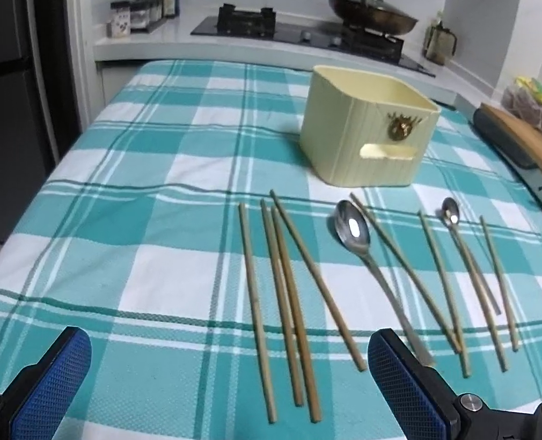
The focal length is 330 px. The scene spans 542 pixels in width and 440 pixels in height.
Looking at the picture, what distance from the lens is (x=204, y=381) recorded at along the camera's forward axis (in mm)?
215

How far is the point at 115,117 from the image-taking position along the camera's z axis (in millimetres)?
497

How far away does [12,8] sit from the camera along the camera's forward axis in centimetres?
52.4

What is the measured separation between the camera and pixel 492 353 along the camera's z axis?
0.869 feet

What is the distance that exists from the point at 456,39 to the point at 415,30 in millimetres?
206

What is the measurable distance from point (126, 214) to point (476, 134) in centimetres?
83.9

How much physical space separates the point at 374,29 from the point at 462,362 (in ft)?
3.352

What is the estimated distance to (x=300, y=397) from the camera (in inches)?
8.47

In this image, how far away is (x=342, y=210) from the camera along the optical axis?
14.00 inches

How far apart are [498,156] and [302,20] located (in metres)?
0.935

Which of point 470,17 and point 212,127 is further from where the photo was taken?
point 470,17

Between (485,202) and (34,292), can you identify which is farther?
(485,202)

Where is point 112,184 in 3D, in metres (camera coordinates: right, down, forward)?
(-0.190, -0.045, 0.367)

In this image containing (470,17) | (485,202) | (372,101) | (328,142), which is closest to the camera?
(372,101)

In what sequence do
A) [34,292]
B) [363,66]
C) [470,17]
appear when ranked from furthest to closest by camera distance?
[470,17], [363,66], [34,292]

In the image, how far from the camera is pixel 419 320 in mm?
287

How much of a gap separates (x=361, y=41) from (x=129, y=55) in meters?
0.728

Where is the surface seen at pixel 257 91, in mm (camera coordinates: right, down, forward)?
(-22, -265, 648)

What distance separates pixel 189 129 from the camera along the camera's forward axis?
0.489 m

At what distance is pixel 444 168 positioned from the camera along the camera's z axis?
0.534 m

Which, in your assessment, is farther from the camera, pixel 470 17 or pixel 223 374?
pixel 470 17

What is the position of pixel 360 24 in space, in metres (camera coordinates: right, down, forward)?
(0.311, -0.631, 0.919)

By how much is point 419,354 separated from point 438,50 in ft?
4.419
